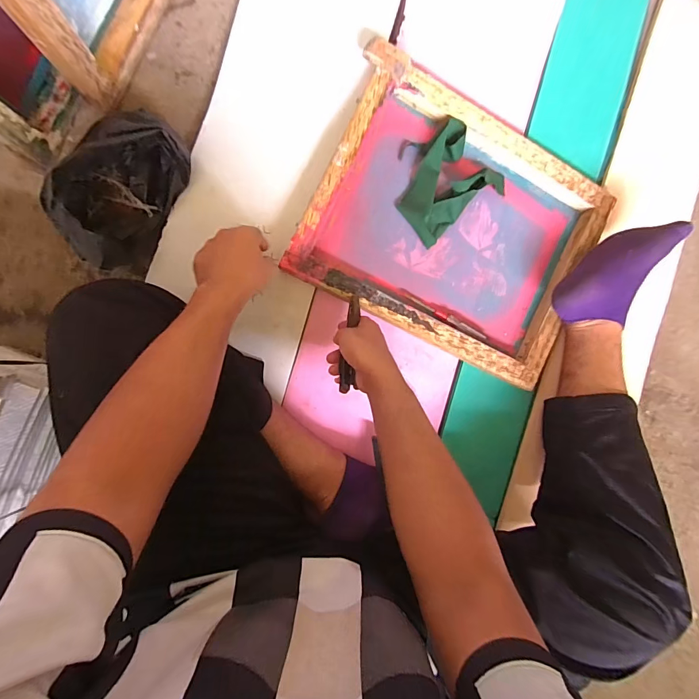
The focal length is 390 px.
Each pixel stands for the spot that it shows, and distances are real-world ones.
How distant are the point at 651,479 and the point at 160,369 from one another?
0.646 m

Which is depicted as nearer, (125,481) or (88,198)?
(125,481)

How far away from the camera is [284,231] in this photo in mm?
612

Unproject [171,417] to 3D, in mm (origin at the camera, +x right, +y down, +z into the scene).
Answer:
(-168, 64, 368)

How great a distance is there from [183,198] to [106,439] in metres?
0.384

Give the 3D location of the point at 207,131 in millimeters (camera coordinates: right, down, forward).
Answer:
(-211, -324, 578)

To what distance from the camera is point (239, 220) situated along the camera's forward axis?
1.944 feet

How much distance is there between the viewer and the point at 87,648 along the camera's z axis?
0.235 m

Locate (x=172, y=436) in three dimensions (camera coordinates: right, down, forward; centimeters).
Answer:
(-16.7, 8.2, 36.6)

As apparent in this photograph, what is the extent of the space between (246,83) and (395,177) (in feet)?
0.868

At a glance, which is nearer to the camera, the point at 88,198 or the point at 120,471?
the point at 120,471

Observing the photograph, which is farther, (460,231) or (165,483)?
(460,231)

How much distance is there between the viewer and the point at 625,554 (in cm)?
49.3

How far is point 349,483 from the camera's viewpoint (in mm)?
580

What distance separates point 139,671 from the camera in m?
0.276

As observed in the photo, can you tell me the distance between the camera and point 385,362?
47.3 centimetres

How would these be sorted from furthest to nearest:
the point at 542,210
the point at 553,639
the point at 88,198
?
the point at 542,210, the point at 88,198, the point at 553,639

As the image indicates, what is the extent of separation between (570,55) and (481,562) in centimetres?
81.9

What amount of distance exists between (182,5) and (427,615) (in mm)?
854

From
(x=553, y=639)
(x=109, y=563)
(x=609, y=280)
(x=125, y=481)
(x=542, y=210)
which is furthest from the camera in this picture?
(x=542, y=210)

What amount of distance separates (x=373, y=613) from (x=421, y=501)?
0.112 m

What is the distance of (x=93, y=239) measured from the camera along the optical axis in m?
0.480

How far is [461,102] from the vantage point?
2.022 ft
